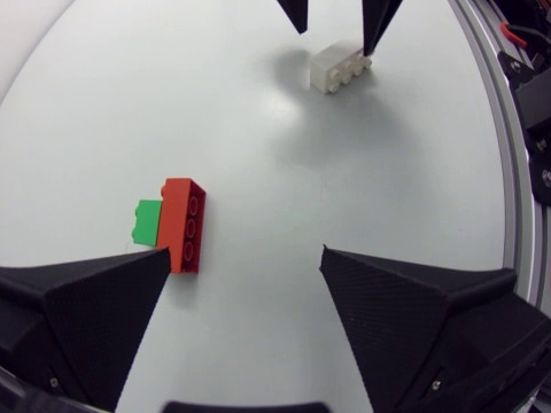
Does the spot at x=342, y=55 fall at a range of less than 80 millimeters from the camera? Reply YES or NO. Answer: NO
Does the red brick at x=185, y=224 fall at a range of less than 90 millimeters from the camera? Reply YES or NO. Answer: NO
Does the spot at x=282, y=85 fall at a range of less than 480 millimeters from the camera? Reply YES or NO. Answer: YES
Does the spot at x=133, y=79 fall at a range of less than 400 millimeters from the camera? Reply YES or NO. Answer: YES
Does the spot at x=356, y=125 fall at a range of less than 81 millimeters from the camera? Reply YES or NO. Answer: NO
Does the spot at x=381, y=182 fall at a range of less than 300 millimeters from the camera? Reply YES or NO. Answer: YES
